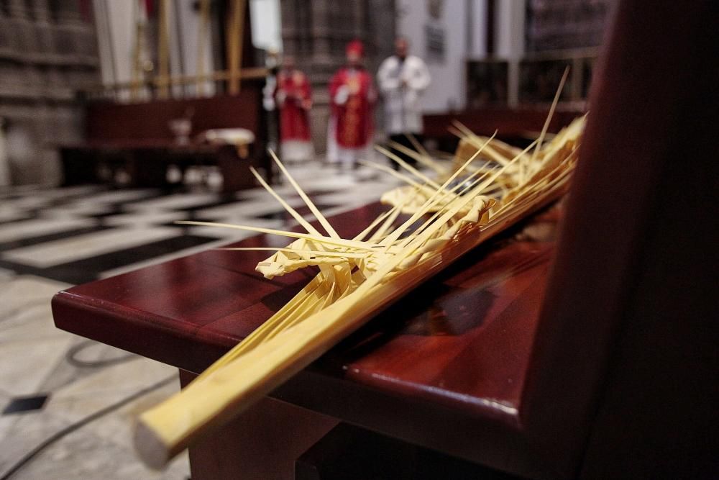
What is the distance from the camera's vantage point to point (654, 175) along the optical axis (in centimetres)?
24

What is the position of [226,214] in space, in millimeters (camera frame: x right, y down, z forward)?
(-858, -162, 3666)

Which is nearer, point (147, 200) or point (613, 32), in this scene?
point (613, 32)

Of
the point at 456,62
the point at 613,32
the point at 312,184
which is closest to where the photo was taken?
the point at 613,32

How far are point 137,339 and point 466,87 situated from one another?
38.2 feet

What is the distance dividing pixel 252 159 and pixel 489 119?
2.45 meters

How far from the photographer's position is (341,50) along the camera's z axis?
333 inches

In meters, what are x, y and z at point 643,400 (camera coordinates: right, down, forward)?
(0.15, 0.09, 0.30)

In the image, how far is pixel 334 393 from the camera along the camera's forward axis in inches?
14.9

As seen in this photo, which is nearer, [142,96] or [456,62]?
[142,96]

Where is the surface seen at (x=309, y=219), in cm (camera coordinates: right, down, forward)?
(-11, -5, 126)

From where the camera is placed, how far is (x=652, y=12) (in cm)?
22

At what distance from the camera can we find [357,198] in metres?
4.21

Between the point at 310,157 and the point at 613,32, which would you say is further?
the point at 310,157

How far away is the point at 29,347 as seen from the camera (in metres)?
1.52

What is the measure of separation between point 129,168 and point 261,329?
212 inches

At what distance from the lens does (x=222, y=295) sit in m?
0.54

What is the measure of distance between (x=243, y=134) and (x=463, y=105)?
753 cm

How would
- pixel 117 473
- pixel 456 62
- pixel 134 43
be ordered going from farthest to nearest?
1. pixel 456 62
2. pixel 134 43
3. pixel 117 473

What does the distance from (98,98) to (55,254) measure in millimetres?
4565

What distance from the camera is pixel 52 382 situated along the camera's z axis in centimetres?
132

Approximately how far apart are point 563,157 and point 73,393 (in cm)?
114

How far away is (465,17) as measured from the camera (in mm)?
12328
